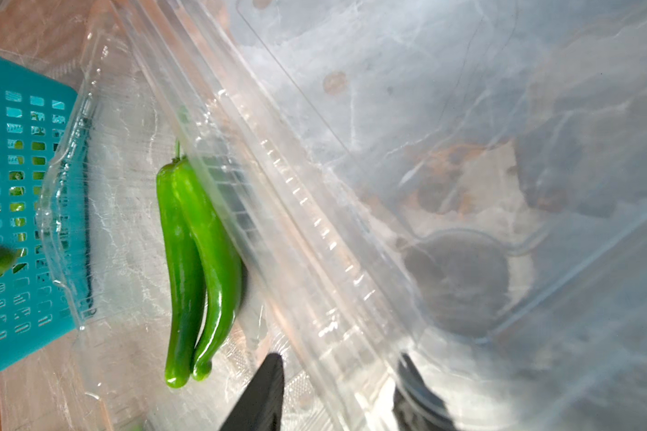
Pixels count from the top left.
Prompt: Direction to move the pepper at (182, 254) so it's aligned with the gripper (right/left, image frame)?
Response: right

Prompt: Moving the gripper 3.7 inches ahead, are its fingertips carried past the pepper?
Response: yes

